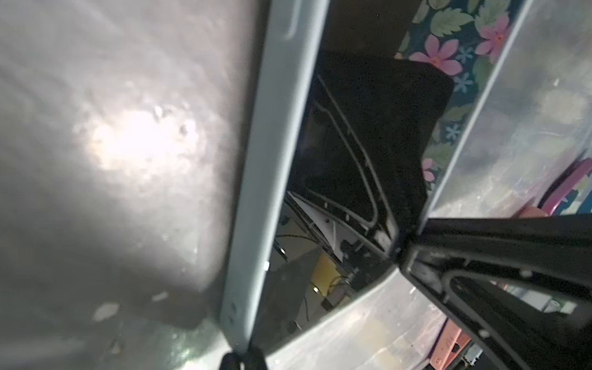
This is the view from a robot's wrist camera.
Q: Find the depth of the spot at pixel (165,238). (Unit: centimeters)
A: 6.9 cm.
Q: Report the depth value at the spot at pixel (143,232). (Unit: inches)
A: 2.5 in.
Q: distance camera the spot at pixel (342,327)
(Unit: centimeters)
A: 16.6 cm.
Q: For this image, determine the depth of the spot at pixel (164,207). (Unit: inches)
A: 2.6 in.
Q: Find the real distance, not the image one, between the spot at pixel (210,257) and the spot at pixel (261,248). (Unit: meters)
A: 0.012 m.
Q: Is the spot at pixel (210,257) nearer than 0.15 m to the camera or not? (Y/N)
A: Y.
